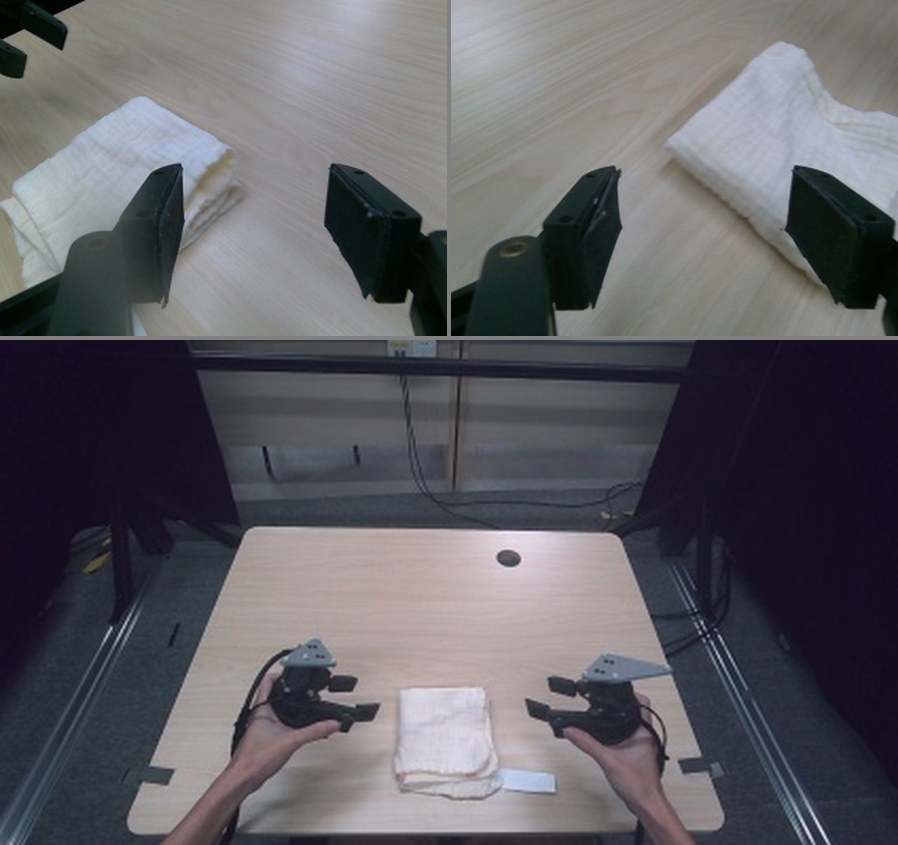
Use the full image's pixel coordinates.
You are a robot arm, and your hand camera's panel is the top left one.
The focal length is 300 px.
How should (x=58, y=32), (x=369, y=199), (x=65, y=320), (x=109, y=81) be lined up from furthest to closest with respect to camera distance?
1. (x=109, y=81)
2. (x=58, y=32)
3. (x=369, y=199)
4. (x=65, y=320)

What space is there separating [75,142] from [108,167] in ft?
0.141

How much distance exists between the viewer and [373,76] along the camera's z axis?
0.288 metres

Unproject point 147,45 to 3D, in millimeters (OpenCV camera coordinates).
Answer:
(-98, -159, 394)

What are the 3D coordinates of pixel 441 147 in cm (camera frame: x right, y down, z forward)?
(16.5, -1.5, 22.4)

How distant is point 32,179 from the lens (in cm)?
24.0

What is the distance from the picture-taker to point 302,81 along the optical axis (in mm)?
298

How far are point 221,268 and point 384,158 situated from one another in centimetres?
14.5

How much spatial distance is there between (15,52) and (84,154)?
3.42 inches

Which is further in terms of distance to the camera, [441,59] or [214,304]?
[441,59]

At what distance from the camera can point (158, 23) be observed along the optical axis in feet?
1.412

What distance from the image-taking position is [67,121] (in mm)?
317

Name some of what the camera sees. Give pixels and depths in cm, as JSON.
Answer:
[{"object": "cloth", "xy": [122, 171], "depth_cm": 23.0}]

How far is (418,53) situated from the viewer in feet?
0.980

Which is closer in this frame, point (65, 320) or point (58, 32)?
point (65, 320)

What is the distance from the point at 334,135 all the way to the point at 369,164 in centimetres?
3.8

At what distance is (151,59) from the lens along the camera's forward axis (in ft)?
1.208

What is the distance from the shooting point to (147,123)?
0.248 meters
